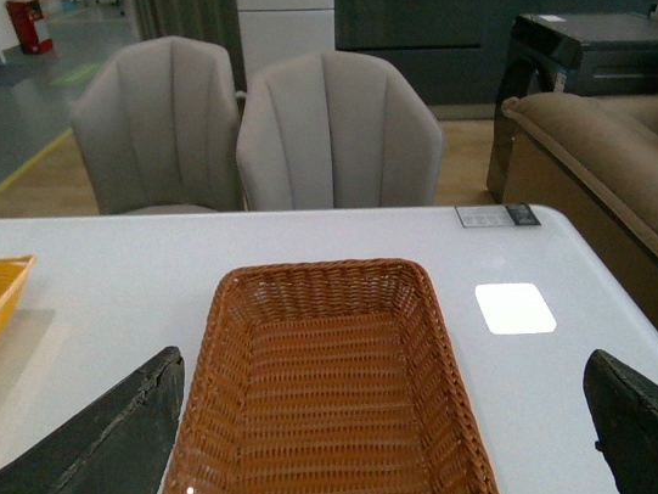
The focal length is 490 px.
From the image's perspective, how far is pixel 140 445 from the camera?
0.269ft

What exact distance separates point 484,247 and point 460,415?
410mm

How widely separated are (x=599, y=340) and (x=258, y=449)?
1.405 ft

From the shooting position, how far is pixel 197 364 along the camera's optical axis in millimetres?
458

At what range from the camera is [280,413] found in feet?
1.563

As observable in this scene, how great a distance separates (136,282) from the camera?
693 millimetres

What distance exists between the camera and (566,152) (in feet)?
4.224

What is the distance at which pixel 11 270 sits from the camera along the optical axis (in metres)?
0.630

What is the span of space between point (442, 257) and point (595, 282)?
220 mm

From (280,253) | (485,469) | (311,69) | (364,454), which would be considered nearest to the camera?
(485,469)

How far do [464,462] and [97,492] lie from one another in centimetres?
35.7

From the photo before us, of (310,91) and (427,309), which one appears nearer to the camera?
(427,309)

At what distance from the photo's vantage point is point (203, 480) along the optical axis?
15.29 inches

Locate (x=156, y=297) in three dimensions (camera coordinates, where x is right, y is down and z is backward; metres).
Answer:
(-0.233, 0.068, -0.660)

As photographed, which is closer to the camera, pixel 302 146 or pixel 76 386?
pixel 76 386

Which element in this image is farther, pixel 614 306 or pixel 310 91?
pixel 310 91

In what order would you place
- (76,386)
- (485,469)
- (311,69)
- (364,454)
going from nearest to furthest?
1. (485,469)
2. (364,454)
3. (76,386)
4. (311,69)

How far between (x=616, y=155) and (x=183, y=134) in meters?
1.092

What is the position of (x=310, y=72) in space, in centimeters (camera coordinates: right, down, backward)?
(-3.8, -37.0, -103.1)

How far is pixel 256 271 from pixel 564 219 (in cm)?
56.0

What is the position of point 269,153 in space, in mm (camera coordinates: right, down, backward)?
(-126, -198, -1041)

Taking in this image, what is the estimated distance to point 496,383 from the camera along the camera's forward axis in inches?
20.26

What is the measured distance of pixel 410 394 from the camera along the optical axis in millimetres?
489
